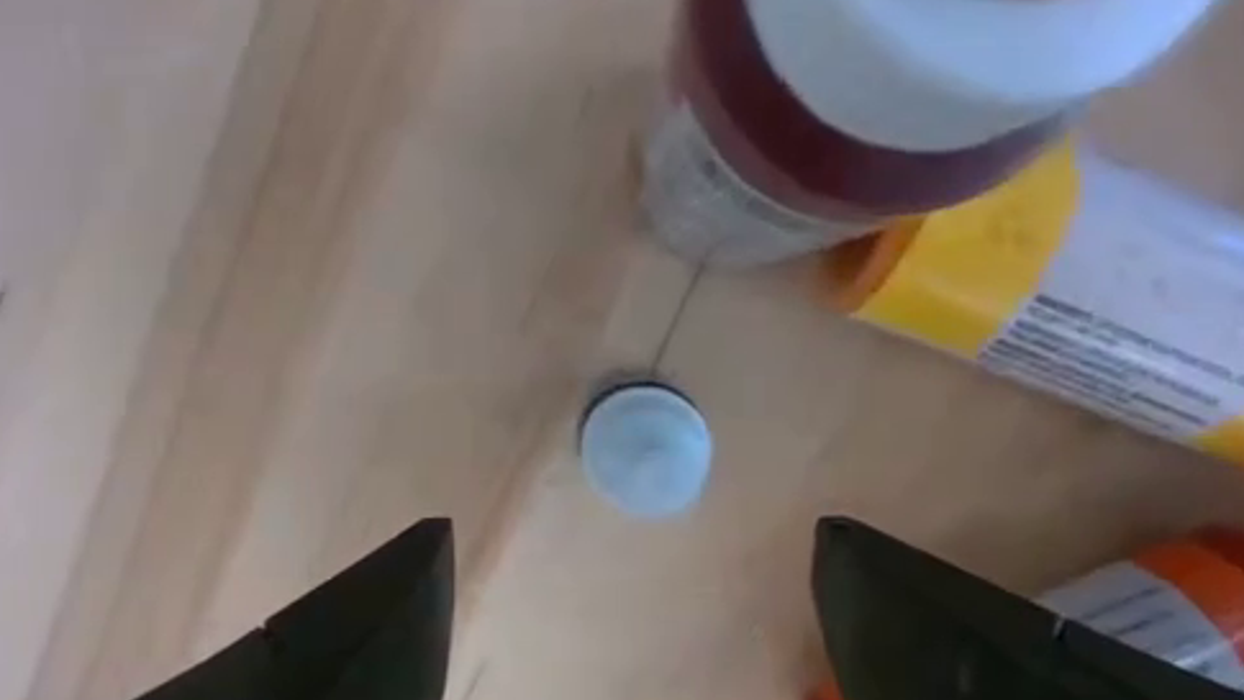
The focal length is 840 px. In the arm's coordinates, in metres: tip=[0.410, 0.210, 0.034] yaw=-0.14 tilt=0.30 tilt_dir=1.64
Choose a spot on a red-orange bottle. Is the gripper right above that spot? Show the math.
Red-orange bottle: pixel (1193, 634)
Going straight down, the gripper lands at: (651, 516)
Offset right in the image ~ 0.076 m
Offset up in the image ~ -0.011 m
Image right, in the arm's axes = (cos(yaw), sin(yaw)) = (cos(-0.14), sin(-0.14)) = (0.990, -0.140)
Image up, in the arm's axes = (-sin(yaw), cos(yaw)) = (0.140, 0.990)
Move = offset right * image right + offset up * image up = 0.076 * (0.990, -0.140) + (-0.011) * (0.140, 0.990) = (0.074, -0.022) m
Goal = tip + move = (0.410, 0.210) + (0.074, -0.022) = (0.484, 0.188) m
Length of the move = sqrt(0.074**2 + (-0.022)**2) = 0.077 m
Lined up (within 0.02 m)? 0.077 >= 0.02, so no
